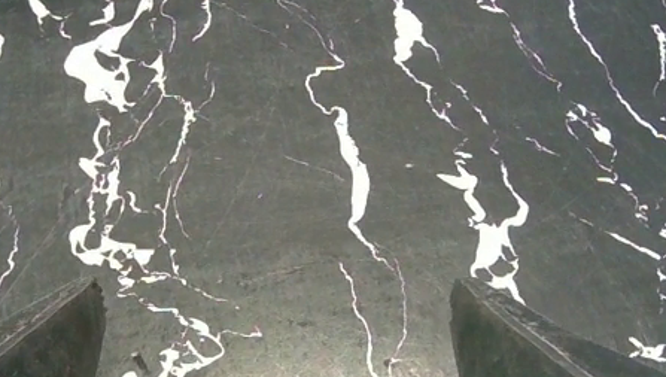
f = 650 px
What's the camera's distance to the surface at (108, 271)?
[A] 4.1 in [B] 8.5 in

B

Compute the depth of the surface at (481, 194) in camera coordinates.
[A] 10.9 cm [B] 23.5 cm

B

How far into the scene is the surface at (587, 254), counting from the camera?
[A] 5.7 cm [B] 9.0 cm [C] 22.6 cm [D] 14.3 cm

C

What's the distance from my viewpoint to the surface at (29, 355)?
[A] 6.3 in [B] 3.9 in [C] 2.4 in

B

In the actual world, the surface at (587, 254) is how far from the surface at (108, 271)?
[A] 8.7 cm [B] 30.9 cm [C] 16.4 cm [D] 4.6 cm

C

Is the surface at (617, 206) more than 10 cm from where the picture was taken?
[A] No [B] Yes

B

